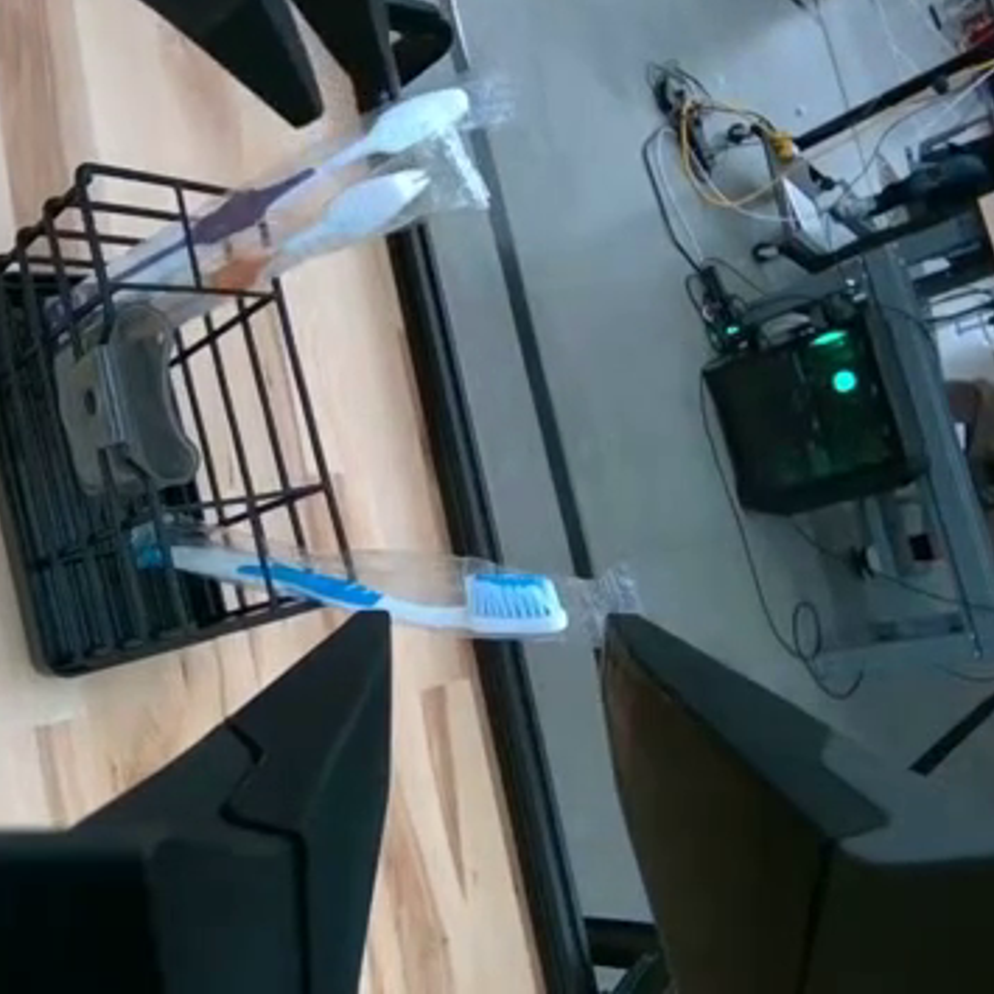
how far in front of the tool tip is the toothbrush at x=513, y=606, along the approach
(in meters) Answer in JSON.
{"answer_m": 0.137}
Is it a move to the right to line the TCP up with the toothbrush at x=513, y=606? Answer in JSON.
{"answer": true}
